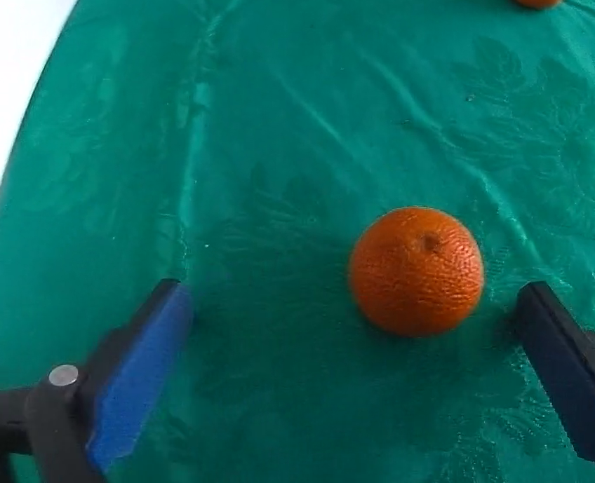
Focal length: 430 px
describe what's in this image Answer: A gripper's two dark jaws, the left one with a blue pad, are open around an orange fruit on a green patterned tablecloth, with part of another orange object at the top edge.
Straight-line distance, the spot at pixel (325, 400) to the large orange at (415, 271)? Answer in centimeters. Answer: 4.3 centimeters.
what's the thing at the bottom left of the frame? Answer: a gripper jaw
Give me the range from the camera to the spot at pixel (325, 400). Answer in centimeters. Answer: 11.0 centimeters.
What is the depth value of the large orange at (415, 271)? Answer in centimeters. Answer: 9.7 centimeters.
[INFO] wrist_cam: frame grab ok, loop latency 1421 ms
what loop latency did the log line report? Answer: 1421 ms
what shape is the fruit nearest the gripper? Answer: round
